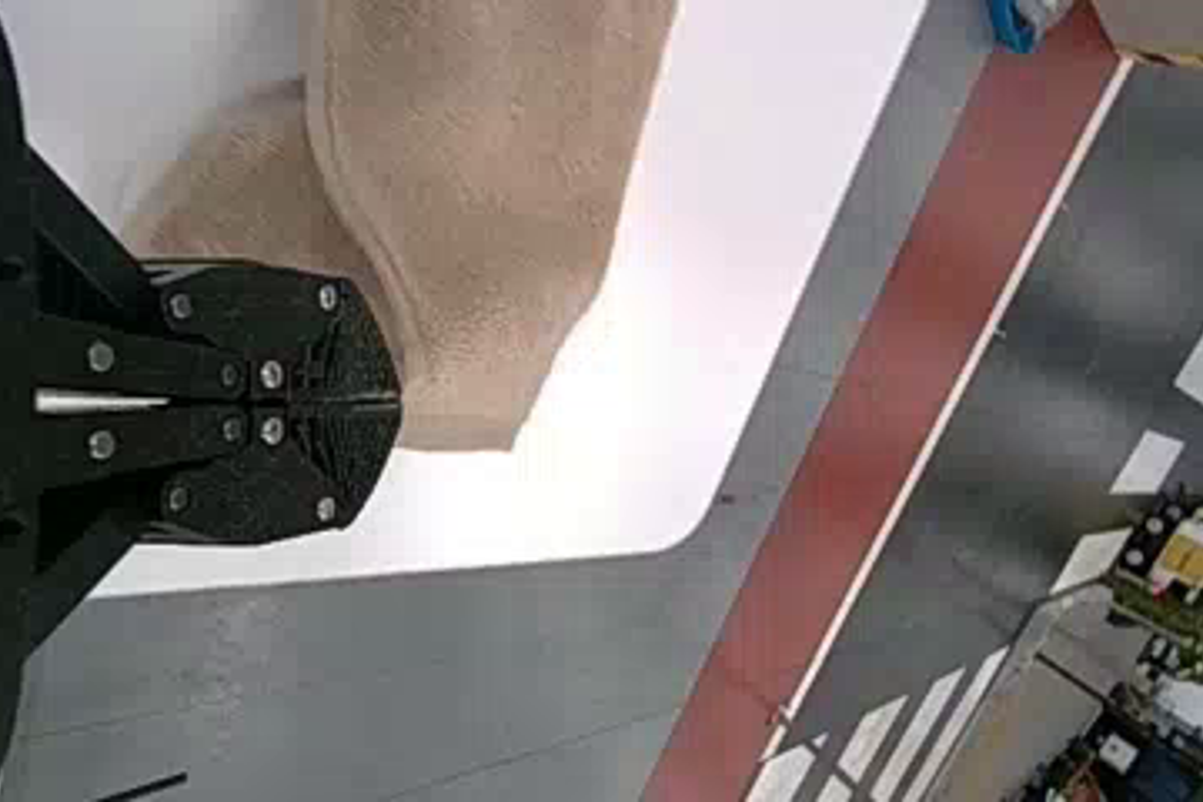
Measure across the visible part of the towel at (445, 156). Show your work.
True size ≈ 15.5 cm
Edge pixels: (314, 60), (602, 271)
Size in the image = √((602 − 314)² + (271 − 60)²) = 357 px
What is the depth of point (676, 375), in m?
0.46
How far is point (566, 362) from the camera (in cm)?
39.6
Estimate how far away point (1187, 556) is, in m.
6.79
